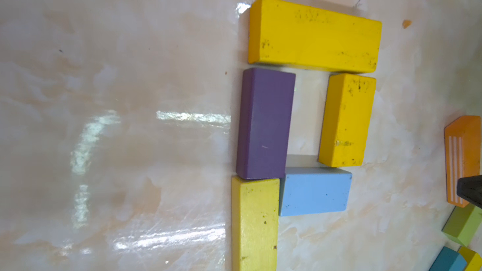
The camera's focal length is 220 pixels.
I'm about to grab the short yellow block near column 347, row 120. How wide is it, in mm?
Looks like 33 mm.
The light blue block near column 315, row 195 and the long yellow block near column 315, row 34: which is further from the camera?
The light blue block, I'd say.
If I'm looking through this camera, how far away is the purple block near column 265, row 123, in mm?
Its depth is about 130 mm.
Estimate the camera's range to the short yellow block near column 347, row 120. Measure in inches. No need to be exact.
It's 6 in away.
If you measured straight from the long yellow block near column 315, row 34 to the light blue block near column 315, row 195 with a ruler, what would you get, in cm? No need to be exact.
I'd say 10 cm.
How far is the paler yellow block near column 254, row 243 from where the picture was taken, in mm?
Estimated at 146 mm.
